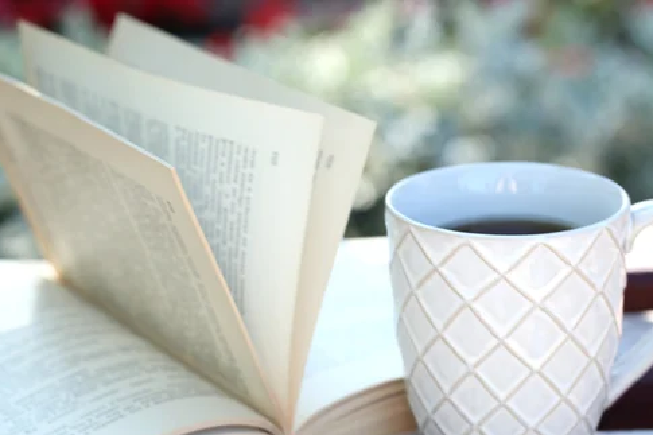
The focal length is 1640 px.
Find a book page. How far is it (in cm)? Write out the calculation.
Location: (329, 170)
Endpoints: (121, 14), (337, 248)
Apparent size = √((337 − 121)² + (248 − 14)²) = 318 px
Actual size ≈ 11.9 cm
Distance = focal length × actual size ÷ apparent size = 1640 × 11.9 ÷ 318 = 61.4 cm
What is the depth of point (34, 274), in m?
0.772
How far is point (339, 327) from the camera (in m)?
0.693
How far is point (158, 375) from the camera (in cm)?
66.2
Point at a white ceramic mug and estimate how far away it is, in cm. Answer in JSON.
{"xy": [523, 315], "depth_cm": 57.9}
